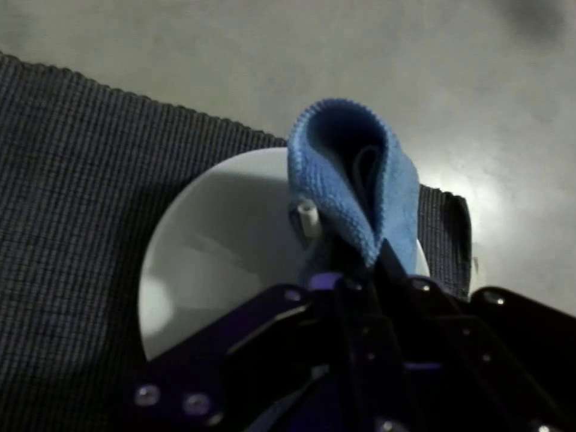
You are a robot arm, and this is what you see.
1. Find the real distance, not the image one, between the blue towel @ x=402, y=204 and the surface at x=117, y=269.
around 11.7 centimetres
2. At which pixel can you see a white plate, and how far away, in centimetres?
x=208, y=252, 19.1 centimetres
